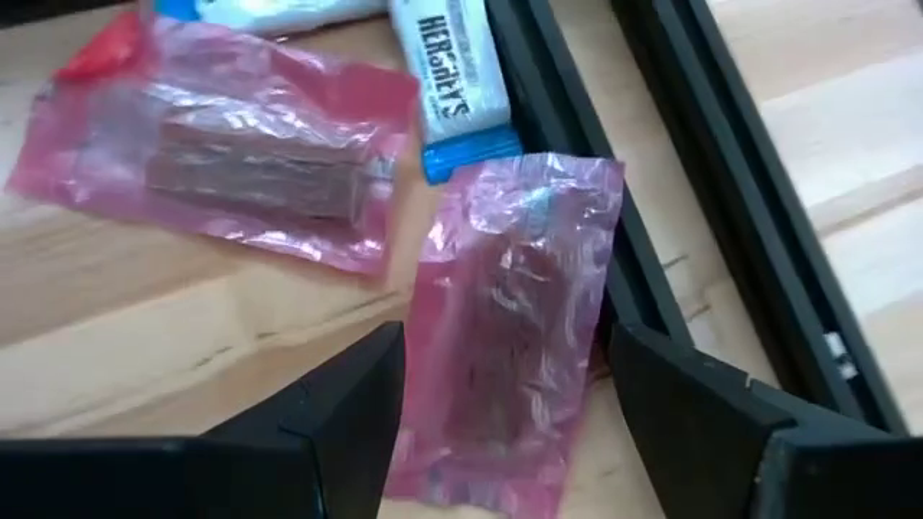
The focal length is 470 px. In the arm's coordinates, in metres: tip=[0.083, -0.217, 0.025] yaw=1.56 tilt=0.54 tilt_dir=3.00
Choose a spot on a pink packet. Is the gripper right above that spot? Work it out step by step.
Pink packet: pixel (504, 332)
Going straight down, the gripper lands at: (500, 339)
Error right in the image ≈ 0.001 m
Error up in the image ≈ 0.002 m
Image right, in the arm's axes = (cos(yaw), sin(yaw)) = (cos(1.56), sin(1.56)) = (0.011, 1.000)
Image up, in the arm's axes = (-sin(yaw), cos(yaw)) = (-1.000, 0.011)
Move = error right · image right + error up · image up = 0.001 · (0.011, 1.000) + 0.002 · (-1.000, 0.011) = (-0.002, 0.001) m
New position = tip + move = (0.083, -0.217) + (-0.002, 0.001) = (0.081, -0.216) m
Length of the move = √((-0.002)² + 0.001²) = 0.002 m
Lined up (within 0.02 m)? 0.002 < 0.02, so yes
